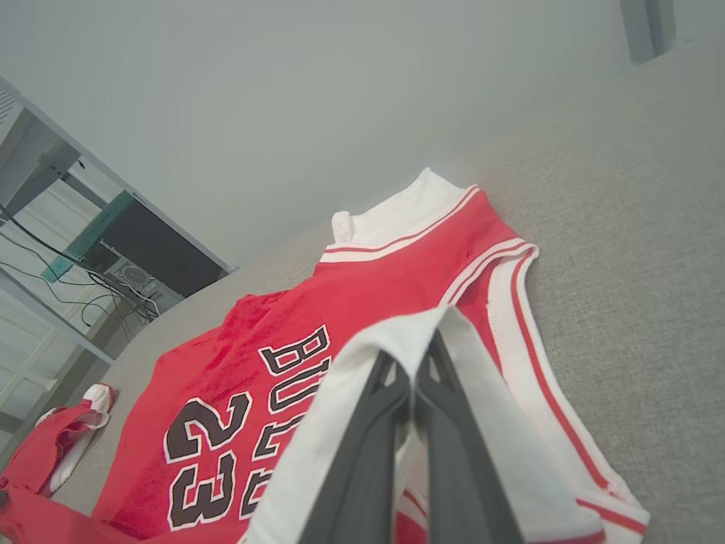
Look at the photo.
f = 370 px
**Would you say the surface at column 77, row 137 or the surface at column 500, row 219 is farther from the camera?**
surface at column 77, row 137

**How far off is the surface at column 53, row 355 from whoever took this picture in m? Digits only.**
1.97

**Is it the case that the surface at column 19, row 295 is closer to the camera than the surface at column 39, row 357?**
yes

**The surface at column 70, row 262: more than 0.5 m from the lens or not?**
yes

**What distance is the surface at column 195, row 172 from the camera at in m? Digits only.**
0.86

